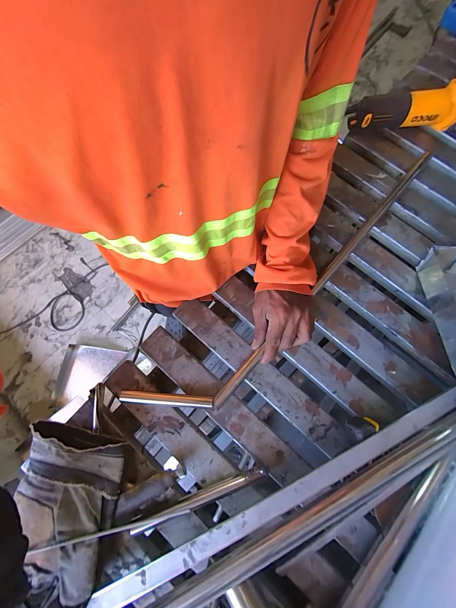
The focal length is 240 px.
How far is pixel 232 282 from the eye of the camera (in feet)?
1.42

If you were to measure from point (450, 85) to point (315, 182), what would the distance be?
1.384 ft

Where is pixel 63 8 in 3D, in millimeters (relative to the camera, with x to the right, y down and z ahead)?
(-72, -129, 106)

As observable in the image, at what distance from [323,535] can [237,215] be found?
16.74 inches

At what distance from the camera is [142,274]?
370 millimetres

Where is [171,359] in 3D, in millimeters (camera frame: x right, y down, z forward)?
(-92, 90, 395)

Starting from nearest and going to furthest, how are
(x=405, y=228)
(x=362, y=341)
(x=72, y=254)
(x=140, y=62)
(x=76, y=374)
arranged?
1. (x=140, y=62)
2. (x=362, y=341)
3. (x=405, y=228)
4. (x=76, y=374)
5. (x=72, y=254)

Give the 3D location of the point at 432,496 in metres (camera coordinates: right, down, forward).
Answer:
(0.275, 0.259, 0.327)

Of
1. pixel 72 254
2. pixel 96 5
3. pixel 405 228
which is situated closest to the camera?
pixel 96 5

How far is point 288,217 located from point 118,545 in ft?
1.68

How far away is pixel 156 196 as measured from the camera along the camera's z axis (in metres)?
0.22

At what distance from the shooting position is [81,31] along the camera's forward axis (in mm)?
114

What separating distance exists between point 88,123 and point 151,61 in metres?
0.05

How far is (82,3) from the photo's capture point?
0.11 m

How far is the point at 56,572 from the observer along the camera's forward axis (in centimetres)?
30.2

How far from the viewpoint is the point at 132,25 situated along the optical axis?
119 millimetres

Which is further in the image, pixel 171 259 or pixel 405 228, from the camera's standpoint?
pixel 405 228

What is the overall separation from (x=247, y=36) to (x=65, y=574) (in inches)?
21.43

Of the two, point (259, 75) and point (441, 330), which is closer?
point (259, 75)

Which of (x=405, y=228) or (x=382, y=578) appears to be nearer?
(x=382, y=578)

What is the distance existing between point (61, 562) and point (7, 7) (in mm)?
491

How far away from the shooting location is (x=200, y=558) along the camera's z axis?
29.4cm

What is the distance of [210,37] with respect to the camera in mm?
136
